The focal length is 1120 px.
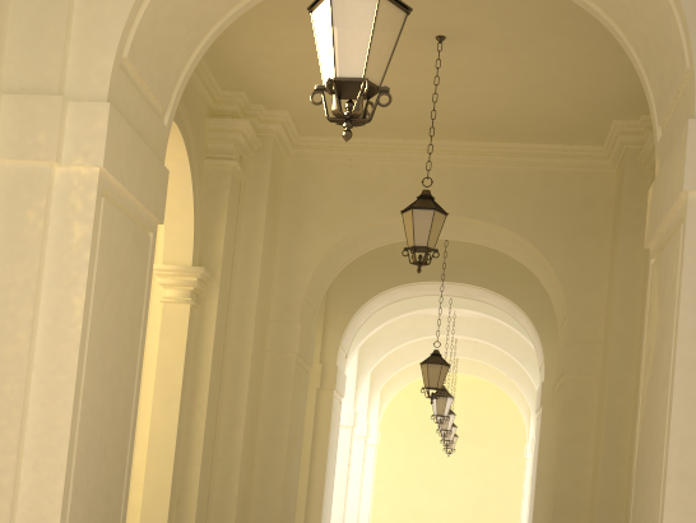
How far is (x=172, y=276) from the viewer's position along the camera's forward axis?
1363 centimetres

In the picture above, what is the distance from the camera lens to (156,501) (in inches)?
516

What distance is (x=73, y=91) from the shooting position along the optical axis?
739cm

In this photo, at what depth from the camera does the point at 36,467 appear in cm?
687

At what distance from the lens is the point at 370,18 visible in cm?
541

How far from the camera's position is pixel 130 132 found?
25.4 feet

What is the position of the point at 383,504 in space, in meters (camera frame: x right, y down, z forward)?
(1.33, 8.99, 41.01)

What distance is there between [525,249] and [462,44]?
4.19 meters

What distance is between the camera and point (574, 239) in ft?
50.7

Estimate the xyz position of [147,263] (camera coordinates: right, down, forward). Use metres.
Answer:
(-1.51, 0.01, 8.38)

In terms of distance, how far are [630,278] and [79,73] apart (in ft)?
28.6

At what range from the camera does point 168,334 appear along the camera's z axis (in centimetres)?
1356

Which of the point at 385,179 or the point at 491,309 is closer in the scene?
the point at 385,179

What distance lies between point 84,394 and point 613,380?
8.48 meters

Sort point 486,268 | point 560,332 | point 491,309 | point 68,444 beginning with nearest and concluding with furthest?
point 68,444 < point 560,332 < point 486,268 < point 491,309

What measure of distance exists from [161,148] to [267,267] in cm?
672

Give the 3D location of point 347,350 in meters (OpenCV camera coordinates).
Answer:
(-0.01, 1.67, 21.08)

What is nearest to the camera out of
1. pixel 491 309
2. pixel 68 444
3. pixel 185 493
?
pixel 68 444

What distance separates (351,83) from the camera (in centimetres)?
545

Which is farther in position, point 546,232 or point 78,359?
point 546,232

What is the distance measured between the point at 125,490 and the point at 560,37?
6930mm

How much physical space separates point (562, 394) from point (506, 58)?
4.62 m

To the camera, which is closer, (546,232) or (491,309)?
(546,232)
